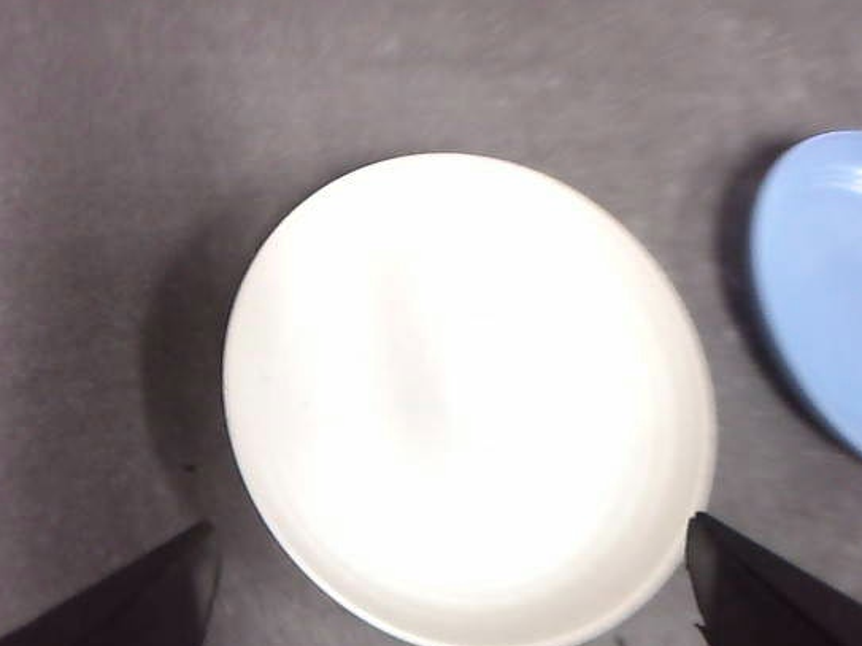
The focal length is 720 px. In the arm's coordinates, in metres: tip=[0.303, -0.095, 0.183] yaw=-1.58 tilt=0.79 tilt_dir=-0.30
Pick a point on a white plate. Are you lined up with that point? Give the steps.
White plate: pixel (467, 403)
Where the gripper would land, going straight down: (346, 601)
Offset right in the picture ≈ 0.049 m
Offset up in the picture ≈ 0.082 m
Picture right, in the arm's axes = (cos(yaw), sin(yaw)) = (cos(-1.58), sin(-1.58)) = (-0.009, -1.000)
Picture up, in the arm's axes = (-sin(yaw), cos(yaw)) = (1.000, -0.009)
Move = offset right × picture right + offset up × picture up = 0.049 × (-0.009, -1.000) + 0.082 × (1.000, -0.009) = (0.082, -0.050) m
Goal = tip + move = (0.303, -0.095) + (0.082, -0.050) = (0.385, -0.145) m
Distance to move = √(0.082² + (-0.050)²) = 0.096 m
Lined up (within 0.02 m)? 0.096 ≥ 0.02, so no
